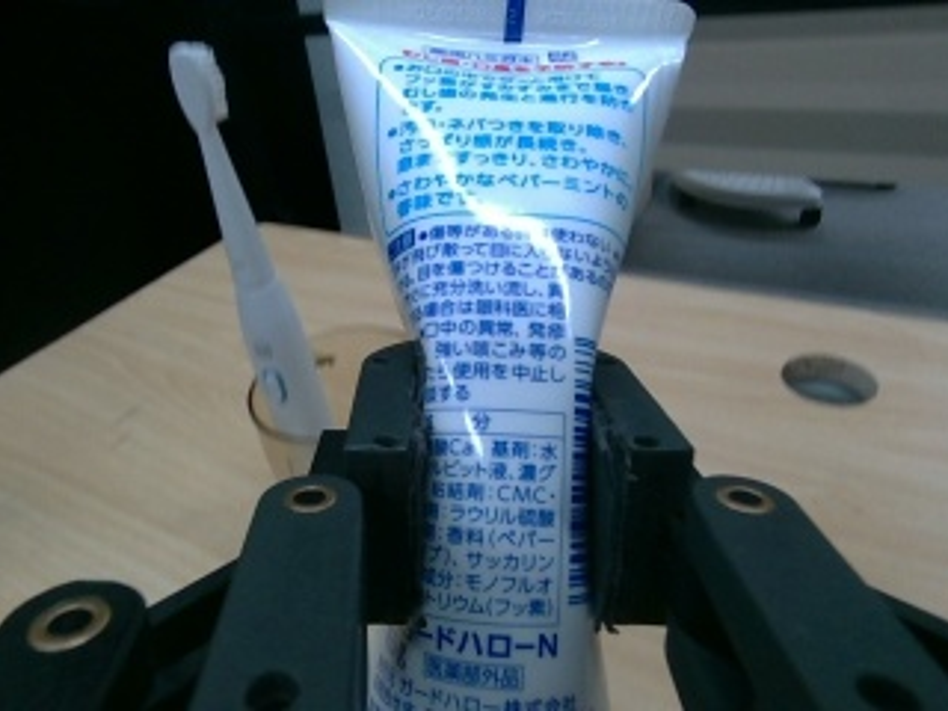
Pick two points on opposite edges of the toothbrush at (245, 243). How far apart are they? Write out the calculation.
True span ≈ 13.9 cm
Edges: (183, 41), (306, 437)
Span in the image = √((306 - 183)² + (437 - 41)²) = 415 px
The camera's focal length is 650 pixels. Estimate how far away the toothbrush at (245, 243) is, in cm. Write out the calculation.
Depth = focal length · true span / span in the image = 650 · 13.9 / 415 = 21.8 cm
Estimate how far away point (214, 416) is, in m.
0.423
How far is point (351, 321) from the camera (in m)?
0.495
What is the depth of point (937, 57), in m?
1.021
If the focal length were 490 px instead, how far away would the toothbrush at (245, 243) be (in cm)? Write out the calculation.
Depth = focal length · true span / span in the image = 490 · 13.9 / 415 = 16.4 cm
